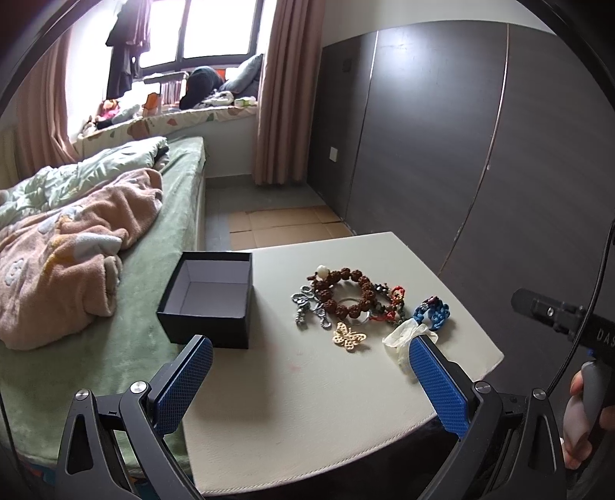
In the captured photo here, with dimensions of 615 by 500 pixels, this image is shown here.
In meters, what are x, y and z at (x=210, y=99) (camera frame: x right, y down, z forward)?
(-0.767, -1.294, 1.373)

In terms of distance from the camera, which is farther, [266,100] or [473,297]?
[266,100]

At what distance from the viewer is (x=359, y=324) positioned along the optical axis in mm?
313

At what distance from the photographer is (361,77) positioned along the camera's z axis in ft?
3.075

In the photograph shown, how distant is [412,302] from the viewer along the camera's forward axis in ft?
1.146

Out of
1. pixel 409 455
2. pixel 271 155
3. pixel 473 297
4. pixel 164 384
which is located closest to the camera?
pixel 164 384

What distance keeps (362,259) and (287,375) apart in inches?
10.04

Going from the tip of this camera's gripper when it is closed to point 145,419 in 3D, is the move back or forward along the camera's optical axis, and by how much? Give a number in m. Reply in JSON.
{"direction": "back", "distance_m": 0.084}

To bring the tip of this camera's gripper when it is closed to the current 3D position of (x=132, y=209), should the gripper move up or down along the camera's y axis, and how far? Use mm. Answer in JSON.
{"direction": "up", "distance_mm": 163}

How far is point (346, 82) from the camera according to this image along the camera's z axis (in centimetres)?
107.2

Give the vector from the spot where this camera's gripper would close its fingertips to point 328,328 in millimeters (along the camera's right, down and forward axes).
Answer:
(25, 46, 173)

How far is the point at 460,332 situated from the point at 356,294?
180mm

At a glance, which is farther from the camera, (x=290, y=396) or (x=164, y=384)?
(x=290, y=396)

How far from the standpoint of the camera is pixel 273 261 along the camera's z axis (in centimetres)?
39.6

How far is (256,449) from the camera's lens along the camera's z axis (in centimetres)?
17.3

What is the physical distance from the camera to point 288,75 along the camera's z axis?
118.1 cm

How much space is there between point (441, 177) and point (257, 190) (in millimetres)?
1334

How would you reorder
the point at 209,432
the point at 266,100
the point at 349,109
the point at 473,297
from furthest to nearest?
the point at 266,100, the point at 349,109, the point at 473,297, the point at 209,432

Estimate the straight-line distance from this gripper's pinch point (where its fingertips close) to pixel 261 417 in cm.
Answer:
14.5

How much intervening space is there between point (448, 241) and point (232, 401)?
80.1 centimetres

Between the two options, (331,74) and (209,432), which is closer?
(209,432)

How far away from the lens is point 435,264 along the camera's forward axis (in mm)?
796

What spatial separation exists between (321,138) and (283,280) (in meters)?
1.478

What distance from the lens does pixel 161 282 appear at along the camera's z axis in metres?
0.326

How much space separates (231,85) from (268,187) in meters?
0.956

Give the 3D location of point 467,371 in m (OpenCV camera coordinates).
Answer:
(0.218, 0.143, 0.248)

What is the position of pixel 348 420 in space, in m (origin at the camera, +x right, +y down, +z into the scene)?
(0.041, 0.159, 0.206)
